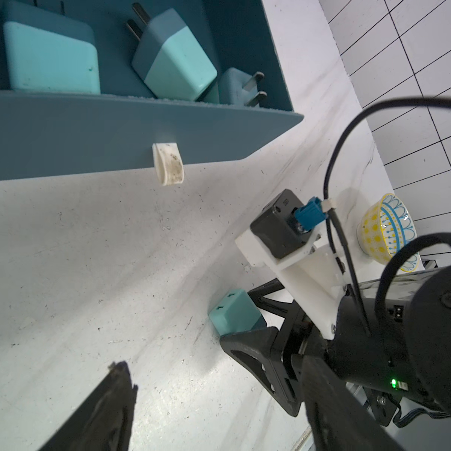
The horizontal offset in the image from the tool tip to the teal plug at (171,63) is 3.4 centimeters to the left.
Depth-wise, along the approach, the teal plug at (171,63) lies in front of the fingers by 18.5 centimeters.
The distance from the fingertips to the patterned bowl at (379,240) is 38.7 centimeters.
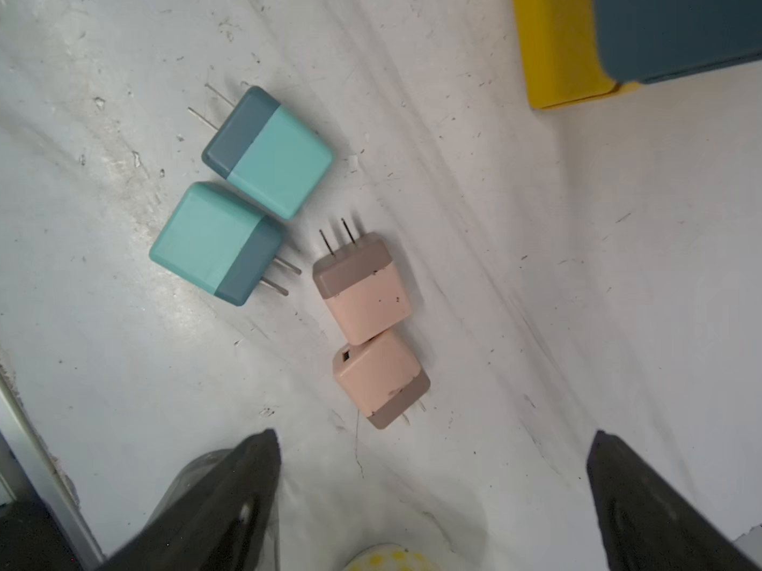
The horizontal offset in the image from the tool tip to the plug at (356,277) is 4.3 centimeters to the left.
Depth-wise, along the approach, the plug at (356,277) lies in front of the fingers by 10.1 centimeters.
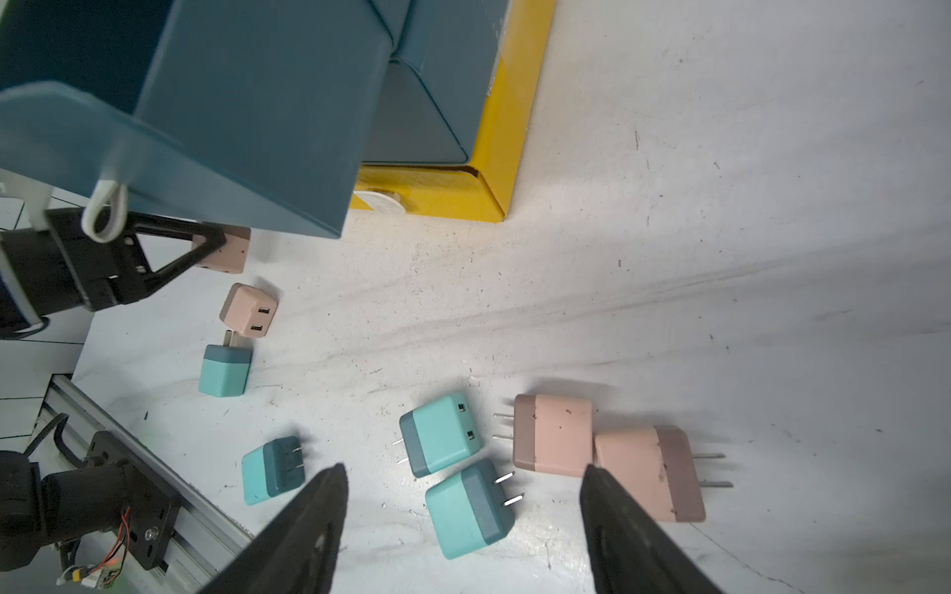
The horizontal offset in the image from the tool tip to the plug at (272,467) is 16.1 centimeters to the left.
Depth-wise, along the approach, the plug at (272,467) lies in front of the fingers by 12.5 centimeters.
